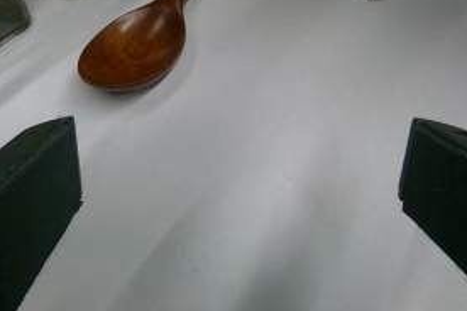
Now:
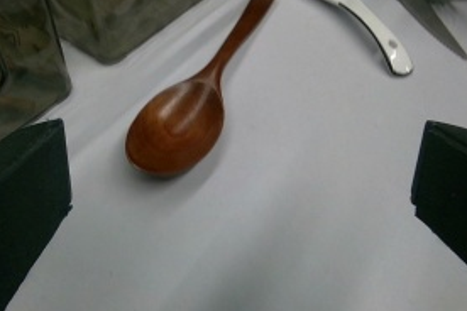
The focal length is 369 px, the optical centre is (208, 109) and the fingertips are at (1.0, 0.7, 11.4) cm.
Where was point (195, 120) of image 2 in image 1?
[156, 42]
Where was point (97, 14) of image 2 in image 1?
out of view
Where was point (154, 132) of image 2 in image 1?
[113, 55]
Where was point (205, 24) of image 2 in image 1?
out of view
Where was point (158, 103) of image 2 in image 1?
[117, 28]
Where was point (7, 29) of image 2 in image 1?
out of view
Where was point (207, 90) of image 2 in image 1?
[168, 13]
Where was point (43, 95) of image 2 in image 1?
out of view
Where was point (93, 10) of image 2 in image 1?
out of view
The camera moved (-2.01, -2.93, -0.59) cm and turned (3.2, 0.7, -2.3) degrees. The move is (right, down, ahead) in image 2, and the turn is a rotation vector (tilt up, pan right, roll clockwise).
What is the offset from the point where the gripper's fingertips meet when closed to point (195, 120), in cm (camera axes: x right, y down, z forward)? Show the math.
Same point in image 1: (156, 42)
Lens distortion: small
With the camera's turn undone = (156, 42) rotated by (-3.2, -0.7, 2.3) degrees = (154, 61)
Disparity in y = 61 - 120 = -59 px
Pixels from centre = 61 - 109 = -48 px
Depth = (focal length * move down - pixels from centre * move ahead) / disparity = (369 * (-2.93) - (-48) * (-0.59)) / (-59) = (-1081.17 - 28.32) / (-59) = -1109.49 / (-59) = 18.8 cm
Right of the camera = (x - centre x) * depth / focal length = (195 - 208) * 18.8 / 369 = -0.7 cm
Down from the camera = (y - centre y) * depth / focal length = (120 - 109) * 18.8 / 369 = 0.6 cm
Offset = (right, down, depth) - fingertips = (-0.7, 0.6, 18.8) - (1.0, 0.7, 11.4) = (-1.7, -0.1, 7.4) cm
Between the fingers? no
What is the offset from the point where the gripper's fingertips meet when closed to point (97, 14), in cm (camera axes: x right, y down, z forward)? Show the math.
Same point in image 1: out of view, so can't triangulate
Depth ~ 19.4 cm
Right of the camera = (x - centre x) * depth / focal length = (97 - 208) * 19.4 / 369 = -5.8 cm
Down from the camera = (y - centre y) * depth / focal length = (14 - 109) * 19.4 / 369 = -5.0 cm
Offset = (right, down, depth) - fingertips = (-5.8, -5.0, 19.4) - (1.0, 0.7, 11.4) = (-6.8, -5.7, 8.0) cm
Between the fingers? no
